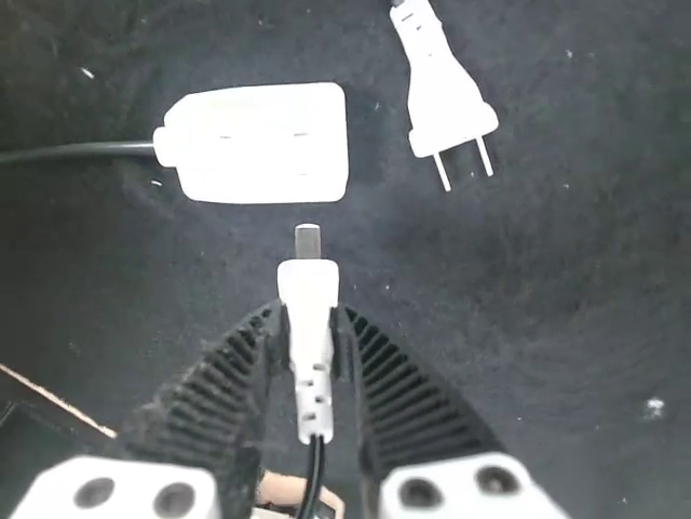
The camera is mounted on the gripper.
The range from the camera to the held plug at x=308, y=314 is 12.6 centimeters.
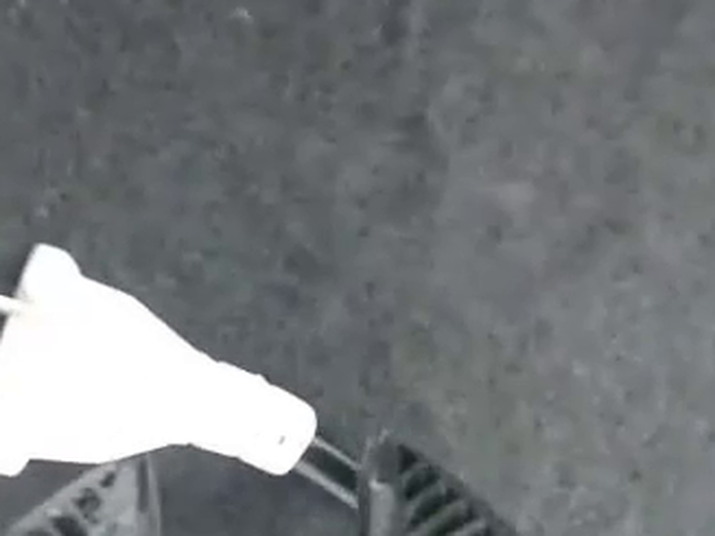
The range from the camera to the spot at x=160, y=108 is 10.7 centimeters.
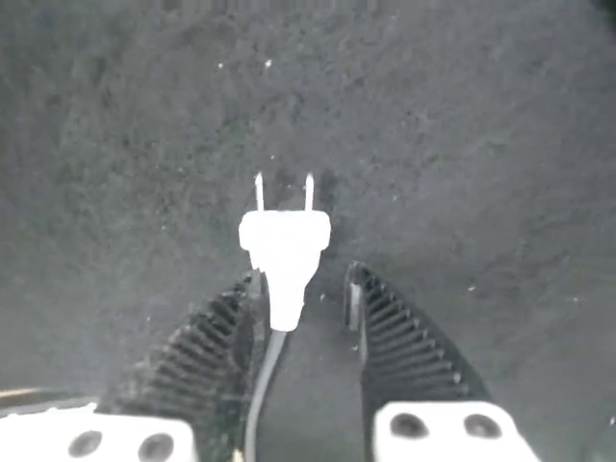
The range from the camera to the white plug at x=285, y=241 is 11.7 centimeters.
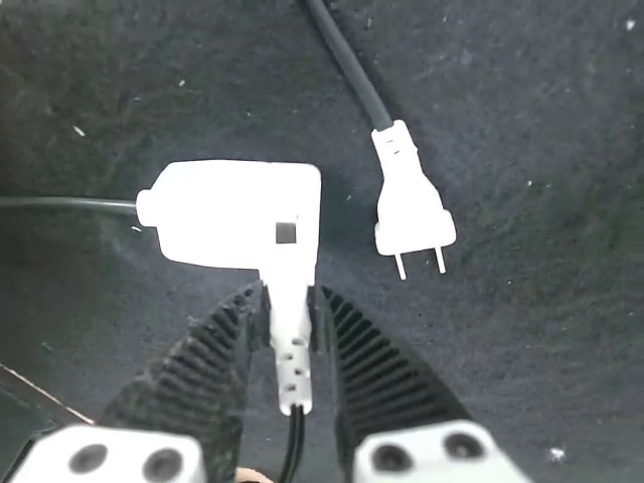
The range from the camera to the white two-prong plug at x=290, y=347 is 12.9 centimeters.
